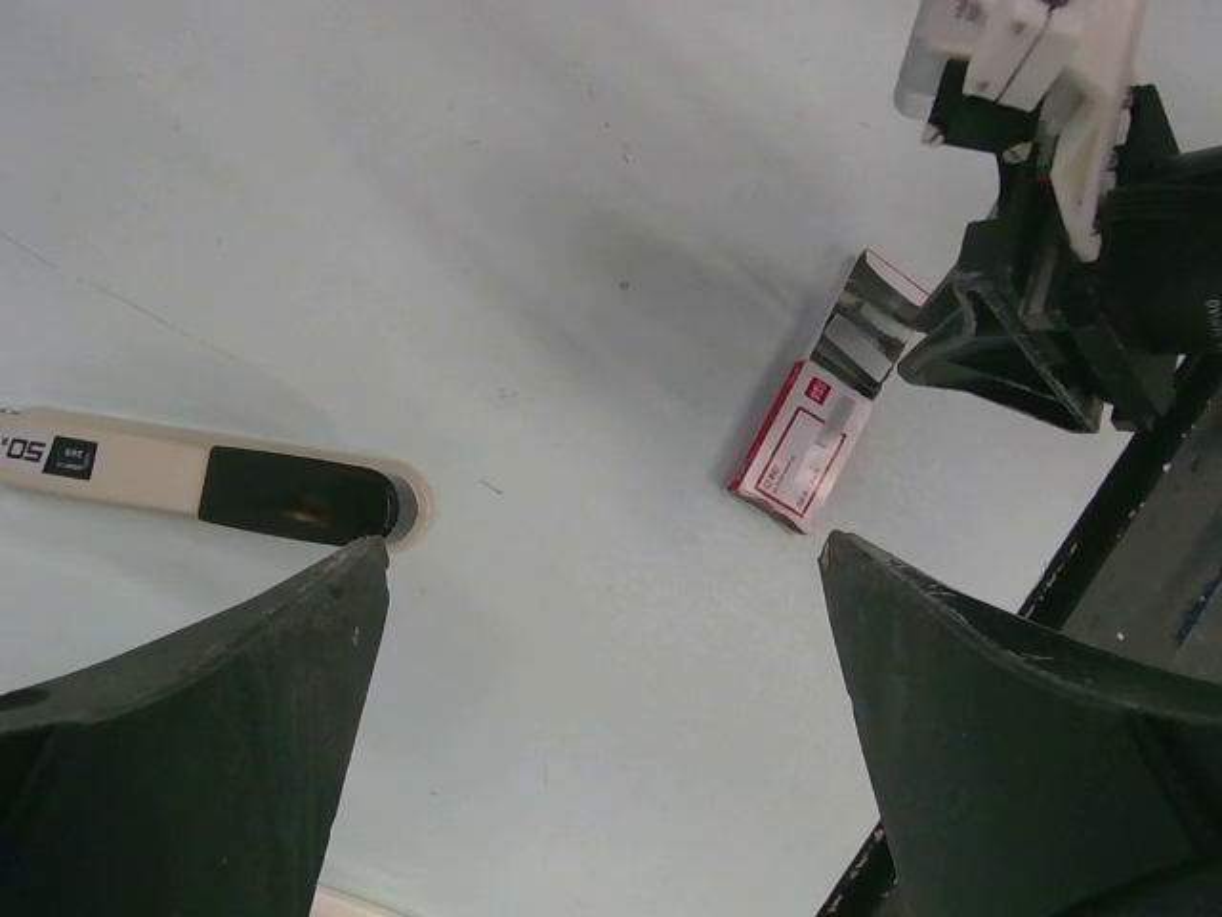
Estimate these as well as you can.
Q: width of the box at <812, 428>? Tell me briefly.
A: Probably around 4.0 centimeters.
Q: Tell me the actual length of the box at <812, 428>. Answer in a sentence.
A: I'd say 12.8 centimeters.
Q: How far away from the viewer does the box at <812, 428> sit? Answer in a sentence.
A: It's about 32.9 centimeters away.
